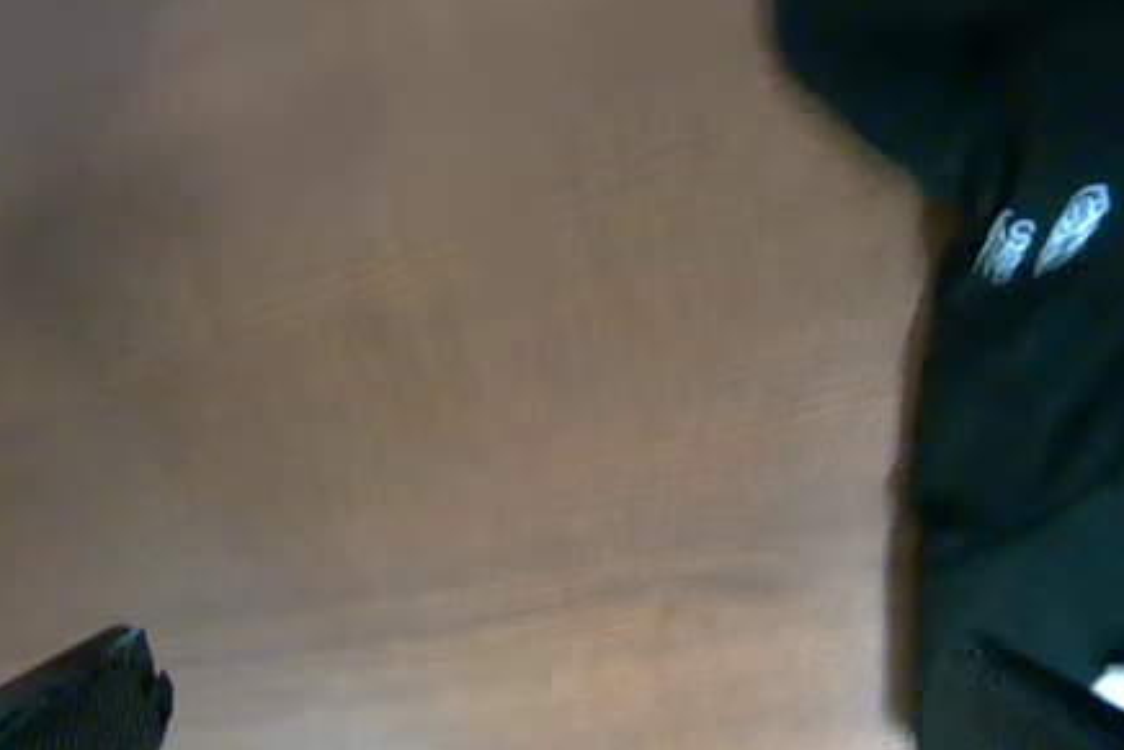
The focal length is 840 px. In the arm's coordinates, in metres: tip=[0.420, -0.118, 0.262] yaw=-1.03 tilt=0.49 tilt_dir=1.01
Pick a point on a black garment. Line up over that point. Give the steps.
Black garment: pixel (1063, 50)
Going straight down, the gripper lands at: (696, 455)
Error right in the image ≈ 0.130 m
Error up in the image ≈ 0.148 m
Image right, in the arm's axes = (cos(yaw), sin(yaw)) = (cos(-1.03), sin(-1.03)) = (0.515, -0.857)
Image up, in the arm's axes = (-sin(yaw), cos(yaw)) = (0.857, 0.515)
Move = error right × image right + error up × image up = 0.130 × (0.515, -0.857) + 0.148 × (0.857, 0.515) = (0.194, -0.035) m
Target = tip + move = (0.420, -0.118) + (0.194, -0.035) = (0.614, -0.153) m
Length of the move = √(0.194² + (-0.035)²) = 0.197 m
Lined up before the move (within 0.02 m)? 0.197 ≥ 0.02, so no
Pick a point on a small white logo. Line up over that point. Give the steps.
Small white logo: pixel (1076, 228)
Going straight down, the gripper lands at: (696, 455)
Error right in the image ≈ 0.134 m
Error up in the image ≈ 0.086 m
Image right, in the arm's axes = (cos(yaw), sin(yaw)) = (cos(-1.03), sin(-1.03)) = (0.515, -0.857)
Image up, in the arm's axes = (-sin(yaw), cos(yaw)) = (0.857, 0.515)
Move = error right × image right + error up × image up = 0.134 × (0.515, -0.857) + 0.086 × (0.857, 0.515) = (0.143, -0.071) m
Target = tip + move = (0.420, -0.118) + (0.143, -0.071) = (0.563, -0.189) m
Length of the move = √(0.143² + (-0.071)²) = 0.160 m
Lined up before the move (within 0.02 m)? 0.160 ≥ 0.02, so no
